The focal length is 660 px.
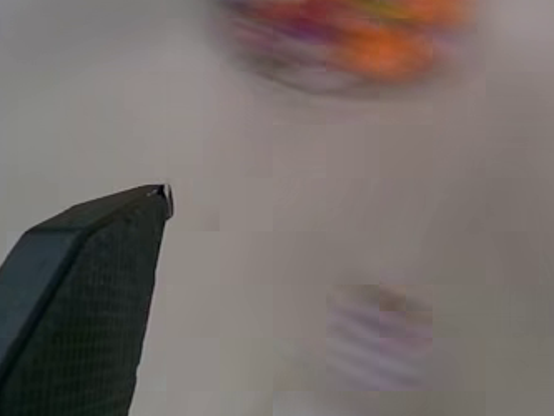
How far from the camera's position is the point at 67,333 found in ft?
0.24

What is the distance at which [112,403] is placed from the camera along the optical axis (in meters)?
0.08

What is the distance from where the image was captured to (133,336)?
3.63 inches

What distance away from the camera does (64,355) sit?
0.07 m

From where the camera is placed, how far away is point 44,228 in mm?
82

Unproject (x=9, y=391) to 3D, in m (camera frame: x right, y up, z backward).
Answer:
(-0.023, -0.016, -0.063)

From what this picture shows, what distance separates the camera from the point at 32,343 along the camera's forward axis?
6.6 centimetres

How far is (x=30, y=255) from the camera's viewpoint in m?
0.08

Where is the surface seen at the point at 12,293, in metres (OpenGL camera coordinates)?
(-0.026, -0.008, -0.071)

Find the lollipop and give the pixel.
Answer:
(380, 338)

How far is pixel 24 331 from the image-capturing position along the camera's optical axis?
66 millimetres
